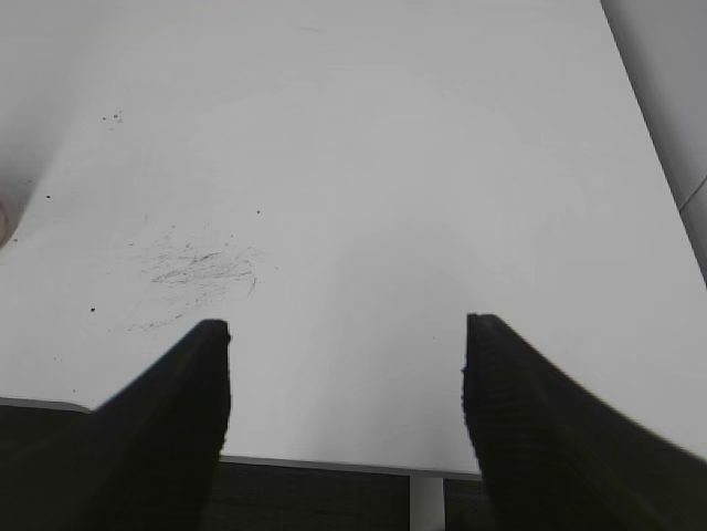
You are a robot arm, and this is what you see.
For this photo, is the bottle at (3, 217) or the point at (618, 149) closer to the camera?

The bottle at (3, 217).

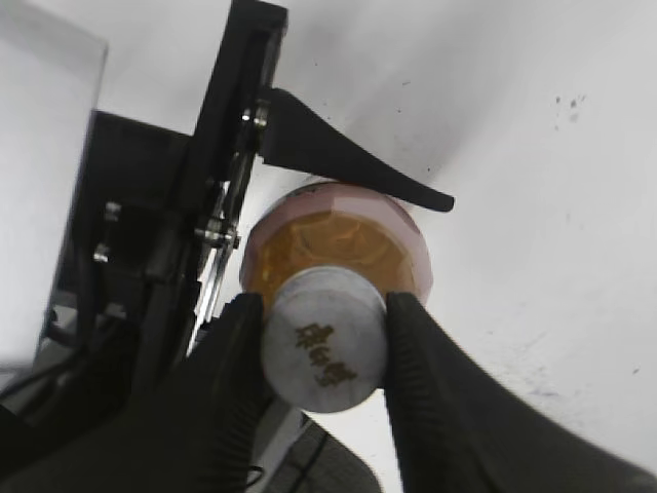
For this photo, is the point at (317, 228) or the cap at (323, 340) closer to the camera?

The cap at (323, 340).

